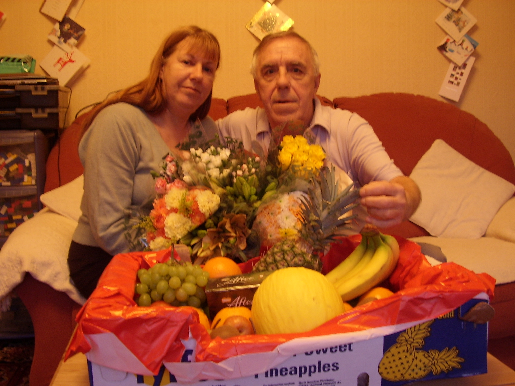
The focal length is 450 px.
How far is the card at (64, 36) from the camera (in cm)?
190.0
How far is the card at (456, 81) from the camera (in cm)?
203.0
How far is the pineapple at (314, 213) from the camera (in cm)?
90.0
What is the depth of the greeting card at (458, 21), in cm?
203.0
